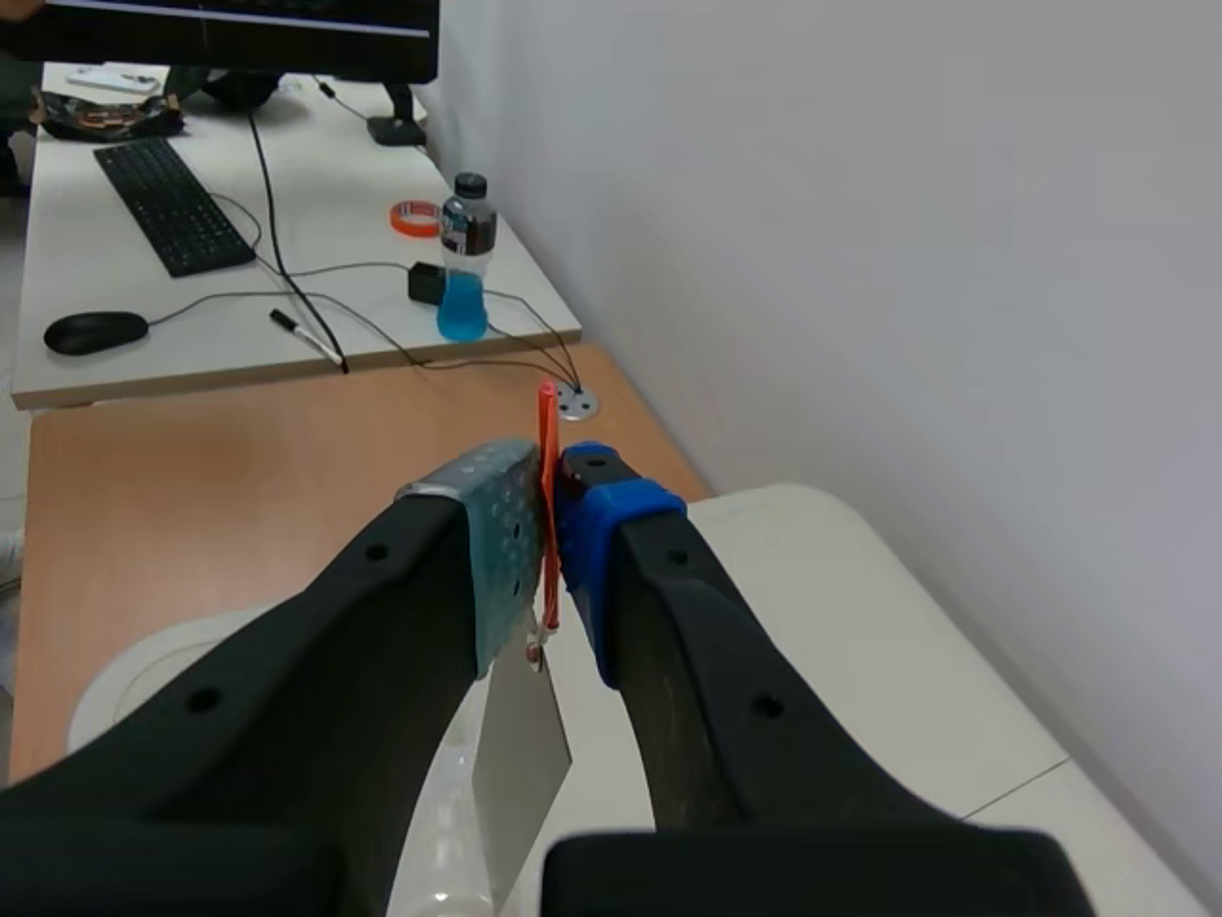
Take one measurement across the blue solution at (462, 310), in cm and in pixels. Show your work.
Real size ~ 9.2 cm
Opposite edges: (462, 274), (462, 341)
Apparent size = 341 - 274 = 67 px
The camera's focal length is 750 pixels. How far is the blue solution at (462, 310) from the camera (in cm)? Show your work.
Depth = focal length * real size / apparent size = 750 * 9.2 / 67 = 103.0 cm
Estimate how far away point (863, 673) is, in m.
0.519
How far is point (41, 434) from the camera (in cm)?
78.1
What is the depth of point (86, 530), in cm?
71.2
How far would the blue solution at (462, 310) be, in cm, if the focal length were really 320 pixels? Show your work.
Depth = focal length * real size / apparent size = 320 * 9.2 / 67 = 43.9 cm
